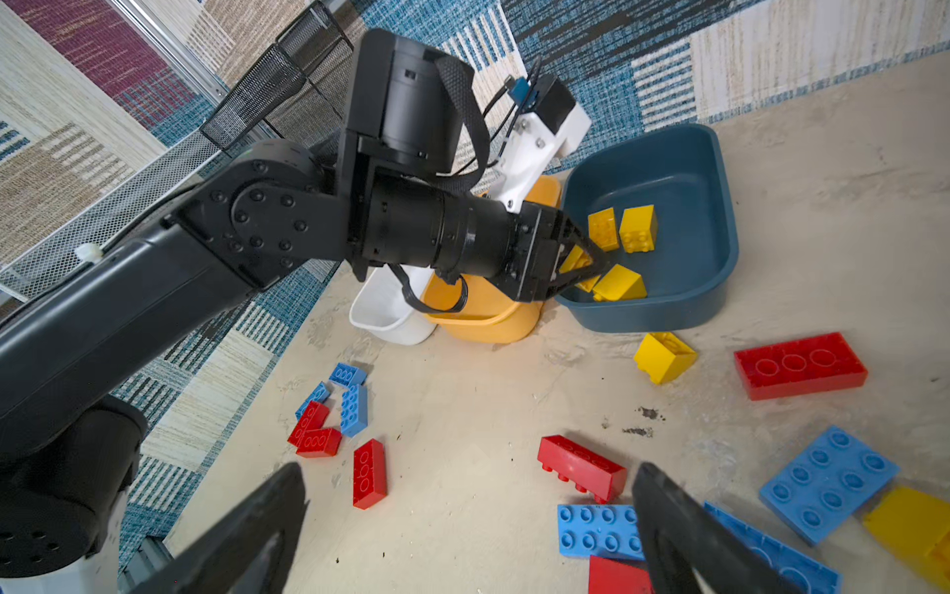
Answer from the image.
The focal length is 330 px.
Input: To get my fingers lined up with the yellow brick at x=638, y=223, which way and how far do I move sideways (centimeters)?
Output: 19 right
Input: After going 57cm forward, am I still short of the yellow brick at x=638, y=223? Answer yes or no.
Output: No
Input: Straight-line distance, gripper fingertips to the blue brick at x=839, y=471 (centimeters)?
Output: 26
Input: what sideways move puts the gripper in line with the yellow lego at x=664, y=357 (centimeters)?
Output: 17 right
Input: how far do the fingers have to go forward to get to the yellow lego at x=664, y=357
[centimeters]
Output: 17
